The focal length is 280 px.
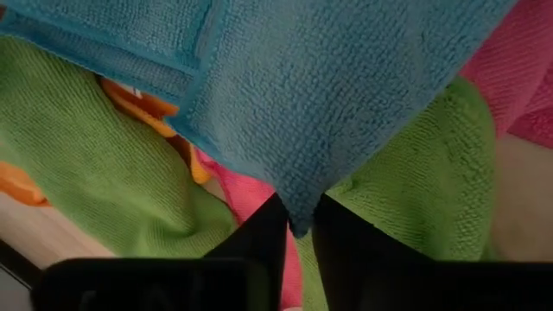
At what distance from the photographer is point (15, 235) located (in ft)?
1.109

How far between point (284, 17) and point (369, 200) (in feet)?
0.279

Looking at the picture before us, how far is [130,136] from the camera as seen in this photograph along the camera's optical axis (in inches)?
6.14

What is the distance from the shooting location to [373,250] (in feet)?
0.204

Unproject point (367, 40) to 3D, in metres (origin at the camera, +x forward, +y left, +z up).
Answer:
(0.082, -0.026, 0.035)

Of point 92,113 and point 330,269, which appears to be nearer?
point 330,269

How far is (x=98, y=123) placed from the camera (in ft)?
0.488

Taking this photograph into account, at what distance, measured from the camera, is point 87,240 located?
289 mm

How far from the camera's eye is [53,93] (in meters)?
0.141

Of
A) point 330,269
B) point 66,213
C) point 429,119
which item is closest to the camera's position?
point 330,269

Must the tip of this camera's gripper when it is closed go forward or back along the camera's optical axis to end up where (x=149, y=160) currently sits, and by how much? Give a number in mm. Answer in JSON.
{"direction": "forward", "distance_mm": 55}

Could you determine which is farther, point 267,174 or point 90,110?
point 90,110

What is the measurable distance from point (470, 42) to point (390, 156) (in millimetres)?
50

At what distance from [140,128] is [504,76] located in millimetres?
171

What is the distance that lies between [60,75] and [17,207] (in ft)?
0.856

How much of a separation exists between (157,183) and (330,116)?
128mm

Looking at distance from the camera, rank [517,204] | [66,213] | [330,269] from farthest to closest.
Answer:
[66,213]
[517,204]
[330,269]

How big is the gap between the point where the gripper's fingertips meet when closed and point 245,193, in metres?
0.077

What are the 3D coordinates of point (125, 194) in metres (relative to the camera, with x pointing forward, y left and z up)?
(0.177, 0.097, -0.023)

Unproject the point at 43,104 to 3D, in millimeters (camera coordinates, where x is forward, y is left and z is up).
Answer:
(142, 120, 27)

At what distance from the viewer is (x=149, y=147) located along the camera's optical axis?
0.533ft

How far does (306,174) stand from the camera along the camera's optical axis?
0.091 m

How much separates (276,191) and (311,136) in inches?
0.85

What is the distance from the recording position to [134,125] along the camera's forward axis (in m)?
0.156

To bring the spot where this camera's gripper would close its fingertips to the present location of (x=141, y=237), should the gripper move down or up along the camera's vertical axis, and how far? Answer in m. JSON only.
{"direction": "down", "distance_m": 0.037}

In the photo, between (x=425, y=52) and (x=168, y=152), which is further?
(x=168, y=152)

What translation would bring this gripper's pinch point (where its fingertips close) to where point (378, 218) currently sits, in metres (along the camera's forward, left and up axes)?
(0.019, -0.036, -0.009)
